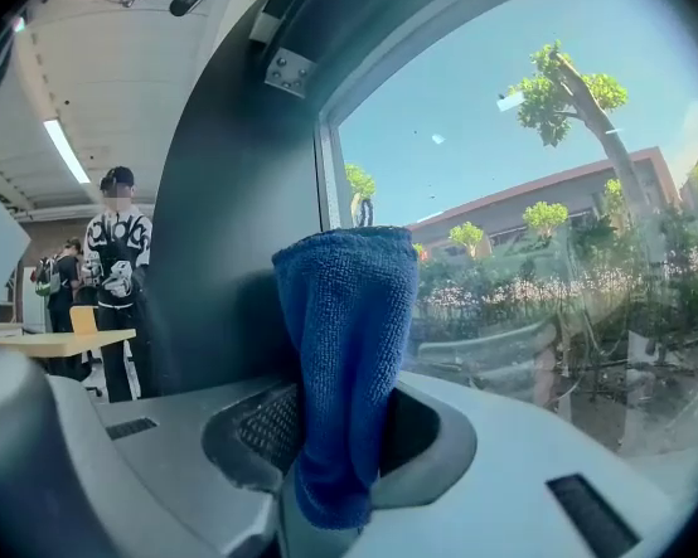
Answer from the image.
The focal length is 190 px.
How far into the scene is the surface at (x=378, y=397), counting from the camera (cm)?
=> Maybe 6.6 centimetres.
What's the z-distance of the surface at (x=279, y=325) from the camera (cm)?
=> Roughly 12.1 centimetres.
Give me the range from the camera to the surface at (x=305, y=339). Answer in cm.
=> Close to 7.1 centimetres.
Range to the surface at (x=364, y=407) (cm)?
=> Somewhere near 6.8 centimetres.
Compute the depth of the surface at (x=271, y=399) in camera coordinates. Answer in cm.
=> Its depth is about 5.9 centimetres.
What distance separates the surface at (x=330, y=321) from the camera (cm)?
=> 7.0 centimetres from the camera.
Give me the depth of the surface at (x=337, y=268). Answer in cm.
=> About 7.1 centimetres from the camera.
